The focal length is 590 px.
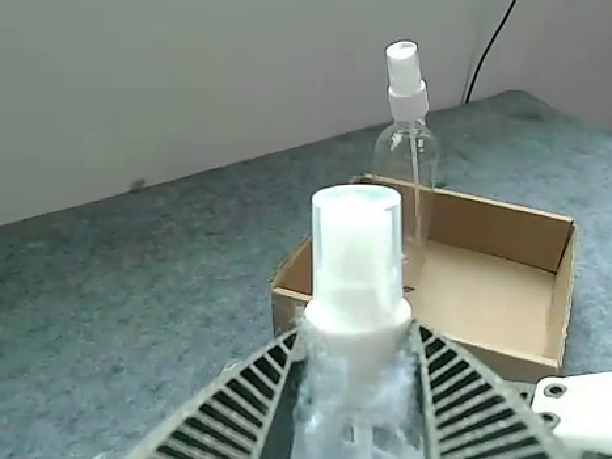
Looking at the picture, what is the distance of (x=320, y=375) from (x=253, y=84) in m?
0.43

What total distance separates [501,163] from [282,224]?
23.6cm

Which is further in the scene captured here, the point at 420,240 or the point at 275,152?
the point at 275,152

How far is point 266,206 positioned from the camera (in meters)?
0.48

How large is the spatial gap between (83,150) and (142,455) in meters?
0.41

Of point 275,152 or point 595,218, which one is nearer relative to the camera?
point 595,218

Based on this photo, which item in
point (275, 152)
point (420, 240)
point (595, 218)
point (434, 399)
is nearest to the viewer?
point (434, 399)

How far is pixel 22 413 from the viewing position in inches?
11.88

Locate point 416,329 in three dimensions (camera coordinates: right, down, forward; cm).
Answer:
(2.3, 2.1, 12.2)

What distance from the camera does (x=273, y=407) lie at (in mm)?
104

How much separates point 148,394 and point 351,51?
1.250ft

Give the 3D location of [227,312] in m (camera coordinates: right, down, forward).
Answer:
(-0.049, 0.052, 0.370)

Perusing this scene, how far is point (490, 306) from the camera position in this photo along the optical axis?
37.7cm

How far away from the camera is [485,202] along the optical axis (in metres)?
0.41

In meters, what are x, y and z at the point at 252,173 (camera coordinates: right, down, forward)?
(-0.048, -0.049, 0.531)

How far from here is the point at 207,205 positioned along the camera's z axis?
1.582ft

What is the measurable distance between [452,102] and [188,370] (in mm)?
479

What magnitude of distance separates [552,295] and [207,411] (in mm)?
336

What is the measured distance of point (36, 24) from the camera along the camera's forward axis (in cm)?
40.8

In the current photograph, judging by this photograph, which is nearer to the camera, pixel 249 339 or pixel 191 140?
pixel 249 339

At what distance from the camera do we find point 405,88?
0.35 meters

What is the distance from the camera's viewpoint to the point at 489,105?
2.258 feet

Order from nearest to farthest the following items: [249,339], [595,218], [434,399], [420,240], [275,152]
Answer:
[434,399] < [249,339] < [420,240] < [595,218] < [275,152]
